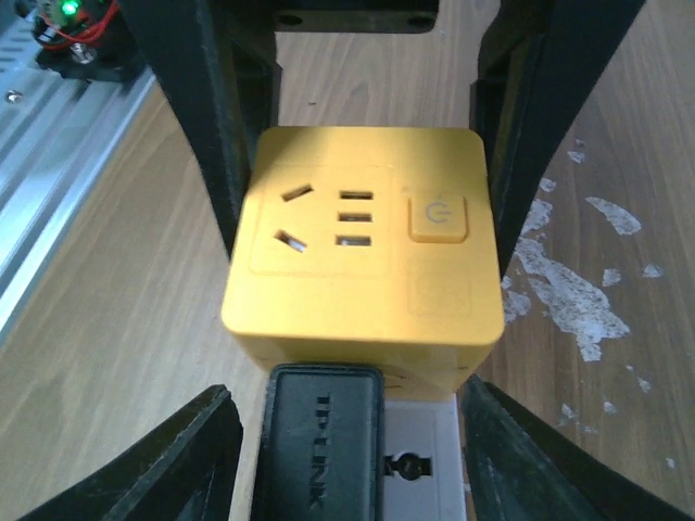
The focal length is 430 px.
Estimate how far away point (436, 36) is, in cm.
28.1
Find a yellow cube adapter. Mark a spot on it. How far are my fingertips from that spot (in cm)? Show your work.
Where the fingertips would meet: pixel (351, 408), depth ≈ 9.6 cm
Yellow cube adapter: pixel (365, 255), depth ≈ 9.3 cm
Ahead = object depth - fingertip depth = 9.3 - 9.6 = -0.3 cm
Right of the fingertips ≈ 0.3 cm
Down from the fingertips ≈ -3.4 cm
Straight-line distance = √(ahead² + right² + down²) = √((-0.3)² + 0.3² + (-3.4)²) = 3.4 cm
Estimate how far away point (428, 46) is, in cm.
27.6
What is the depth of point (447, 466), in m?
0.125
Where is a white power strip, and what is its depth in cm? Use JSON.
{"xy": [420, 429], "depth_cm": 13.1}
